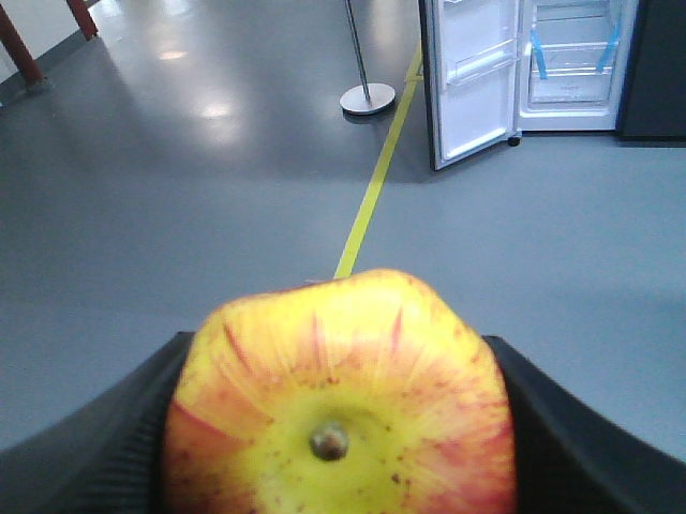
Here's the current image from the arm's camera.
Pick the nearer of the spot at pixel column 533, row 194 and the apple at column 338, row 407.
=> apple at column 338, row 407
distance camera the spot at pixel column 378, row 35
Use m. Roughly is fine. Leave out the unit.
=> 3.23
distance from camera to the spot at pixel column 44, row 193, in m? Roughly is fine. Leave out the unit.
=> 2.52
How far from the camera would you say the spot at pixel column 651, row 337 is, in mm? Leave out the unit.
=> 1402
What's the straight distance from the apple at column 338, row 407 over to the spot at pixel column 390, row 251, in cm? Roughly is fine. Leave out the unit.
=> 173
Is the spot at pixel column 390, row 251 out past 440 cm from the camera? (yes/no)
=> No.
